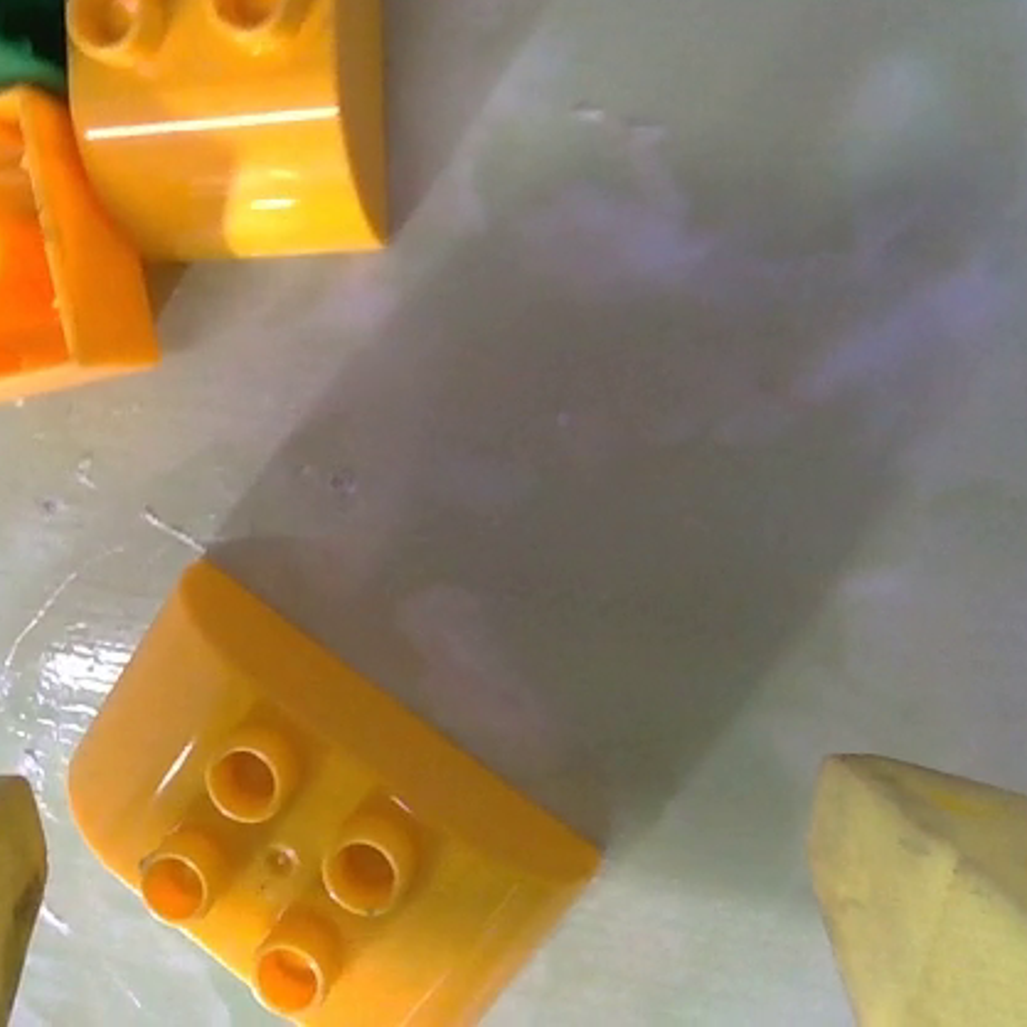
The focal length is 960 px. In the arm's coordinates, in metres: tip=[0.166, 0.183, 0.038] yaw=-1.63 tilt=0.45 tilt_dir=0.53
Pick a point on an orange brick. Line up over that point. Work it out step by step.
Orange brick: pixel (281, 811)
Where the gripper would land: (482, 711)
Error right in the picture ≈ -0.019 m
Error up in the picture ≈ -0.005 m
Picture right, in the arm's axes = (cos(yaw), sin(yaw)) = (cos(-1.63), sin(-1.63)) = (-0.059, -0.998)
Picture up, in the arm's axes = (-sin(yaw), cos(yaw)) = (0.998, -0.059)
Move = error right × picture right + error up × picture up = -0.019 × (-0.059, -0.998) + (-0.005) × (0.998, -0.059) = (-0.004, 0.019) m
Target = tip + move = (0.166, 0.183) + (-0.004, 0.019) = (0.162, 0.202) m
Distance to move = √((-0.004)² + 0.019²) = 0.019 m
Lined up to begin with (within 0.02 m)? 0.019 < 0.02, so yes
